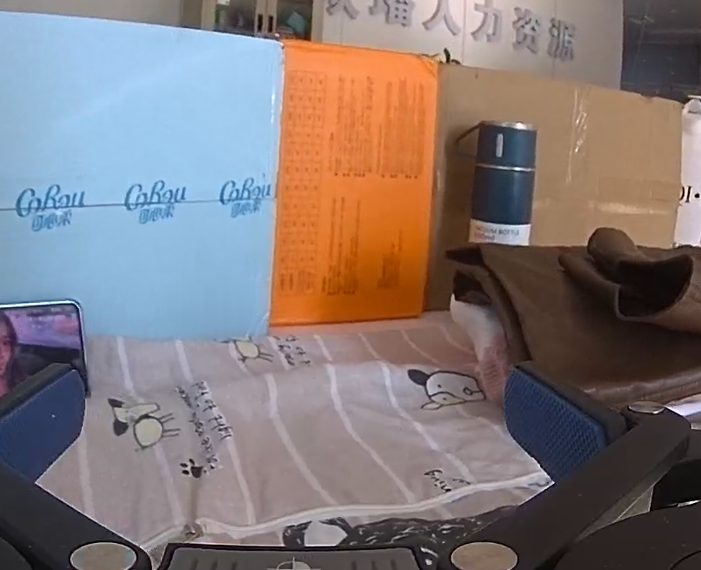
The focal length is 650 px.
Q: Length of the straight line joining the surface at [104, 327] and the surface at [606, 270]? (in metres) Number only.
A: 0.387
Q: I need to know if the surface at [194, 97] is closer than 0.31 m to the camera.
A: No
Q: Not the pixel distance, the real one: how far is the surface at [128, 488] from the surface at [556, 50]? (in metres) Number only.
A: 5.937
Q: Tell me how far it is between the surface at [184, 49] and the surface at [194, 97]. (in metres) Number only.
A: 0.040
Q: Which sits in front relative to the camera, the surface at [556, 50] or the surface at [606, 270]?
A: surface at [606, 270]
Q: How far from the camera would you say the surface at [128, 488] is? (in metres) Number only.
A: 0.322
